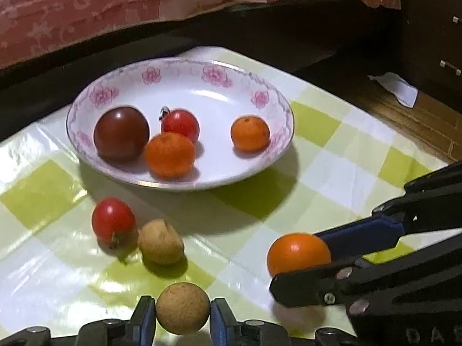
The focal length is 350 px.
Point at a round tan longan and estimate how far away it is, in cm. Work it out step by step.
Location: (182, 308)
Endpoints: (182, 282), (182, 335)
Size in the image = 335 - 282 = 53 px
True size: about 2.4 cm
Depth = focal length * true size / size in the image = 350 * 2.4 / 53 = 15.8 cm
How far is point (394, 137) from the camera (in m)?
0.30
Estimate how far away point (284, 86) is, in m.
0.35
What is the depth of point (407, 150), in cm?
29.2
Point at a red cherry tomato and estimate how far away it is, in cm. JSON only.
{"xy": [180, 124], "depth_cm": 25.9}
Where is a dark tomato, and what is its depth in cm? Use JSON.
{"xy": [120, 134], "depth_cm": 24.3}
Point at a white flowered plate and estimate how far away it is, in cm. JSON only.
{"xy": [208, 82], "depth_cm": 32.4}
